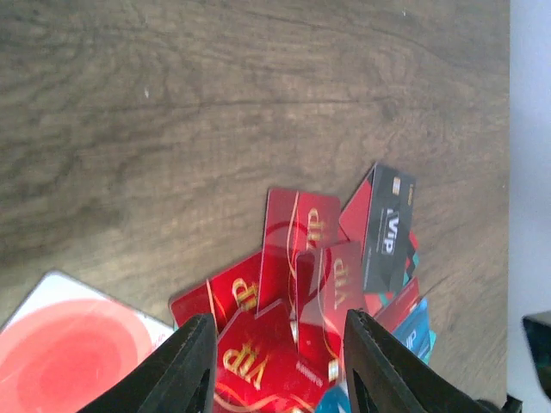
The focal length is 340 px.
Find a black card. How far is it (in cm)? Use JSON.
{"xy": [391, 206], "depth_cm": 23.4}
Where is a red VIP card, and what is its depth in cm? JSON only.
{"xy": [301, 218], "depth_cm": 18.0}
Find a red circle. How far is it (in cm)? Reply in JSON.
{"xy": [71, 348], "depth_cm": 11.4}
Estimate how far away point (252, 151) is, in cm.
15.7
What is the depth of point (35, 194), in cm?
10.5
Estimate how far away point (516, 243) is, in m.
0.457
